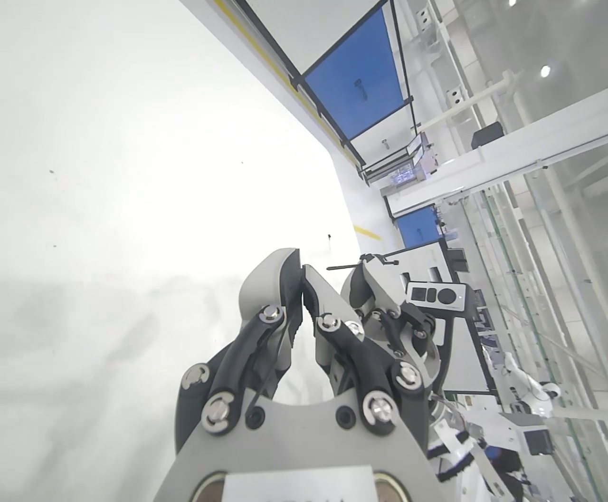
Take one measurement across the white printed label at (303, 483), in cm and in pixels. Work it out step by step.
True size ≈ 3.3 cm
Opposite edges: (224, 483), (374, 483)
Size in the image = 374 − 224 = 150 px
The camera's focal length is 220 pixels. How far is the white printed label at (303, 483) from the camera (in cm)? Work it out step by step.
Depth = focal length × true size ÷ size in the image = 220 × 3.3 ÷ 150 = 4.8 cm
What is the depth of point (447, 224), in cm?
388.4
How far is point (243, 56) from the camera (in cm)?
160.4
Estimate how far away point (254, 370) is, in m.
0.077
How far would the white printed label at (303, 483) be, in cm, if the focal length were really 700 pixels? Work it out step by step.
Depth = focal length × true size ÷ size in the image = 700 × 3.3 ÷ 150 = 15.4 cm
